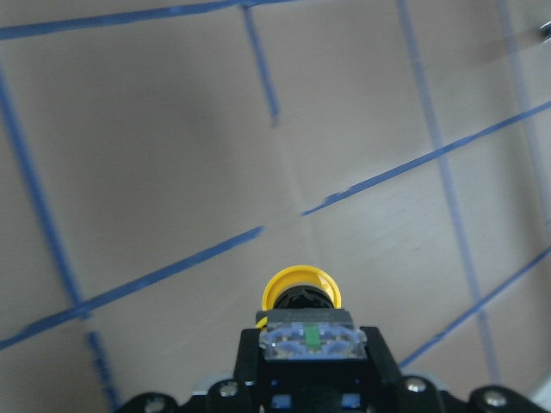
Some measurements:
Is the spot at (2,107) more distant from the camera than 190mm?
Yep
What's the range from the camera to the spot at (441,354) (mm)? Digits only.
588
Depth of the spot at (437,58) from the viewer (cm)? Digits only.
62
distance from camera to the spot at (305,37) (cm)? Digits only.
49
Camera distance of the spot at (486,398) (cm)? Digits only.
10
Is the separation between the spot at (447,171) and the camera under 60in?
Yep
